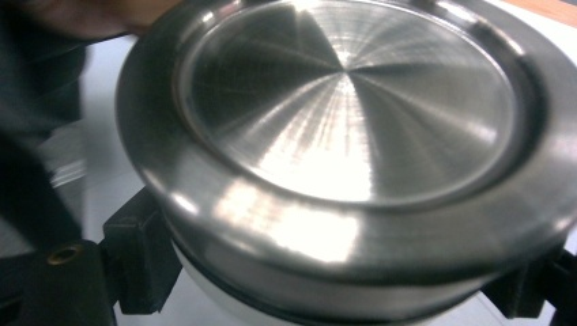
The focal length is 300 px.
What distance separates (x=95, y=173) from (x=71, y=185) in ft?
0.064

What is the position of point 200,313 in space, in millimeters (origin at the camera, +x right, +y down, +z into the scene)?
(-50, 86, 169)

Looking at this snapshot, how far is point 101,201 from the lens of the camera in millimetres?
226

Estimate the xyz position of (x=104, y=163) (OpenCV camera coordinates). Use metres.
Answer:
(-0.157, 0.001, 0.251)

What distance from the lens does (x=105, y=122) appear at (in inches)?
11.12

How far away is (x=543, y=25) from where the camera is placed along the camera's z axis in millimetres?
329

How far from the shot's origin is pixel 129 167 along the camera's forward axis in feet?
0.809

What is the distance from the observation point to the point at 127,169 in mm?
245

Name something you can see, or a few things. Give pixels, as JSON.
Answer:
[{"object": "lid", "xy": [347, 122]}]

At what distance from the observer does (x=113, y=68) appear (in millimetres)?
331

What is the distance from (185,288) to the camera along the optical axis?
0.582 ft

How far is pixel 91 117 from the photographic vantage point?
0.287 metres
